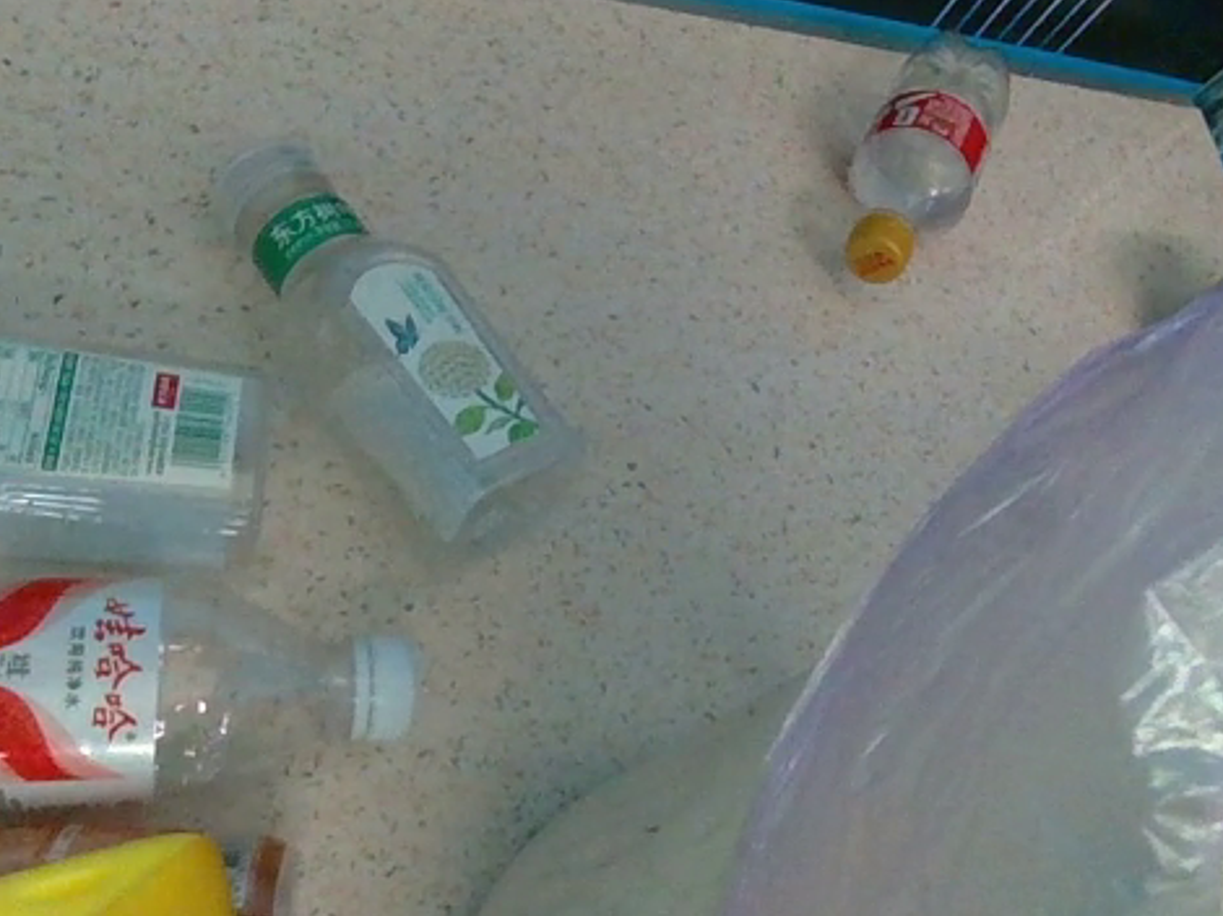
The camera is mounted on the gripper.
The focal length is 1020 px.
### Estimate depth: the white-capped bottle located at (402,363).
0.32m

### Please tell me how long the white-capped bottle located at (402,363) is.
0.17m

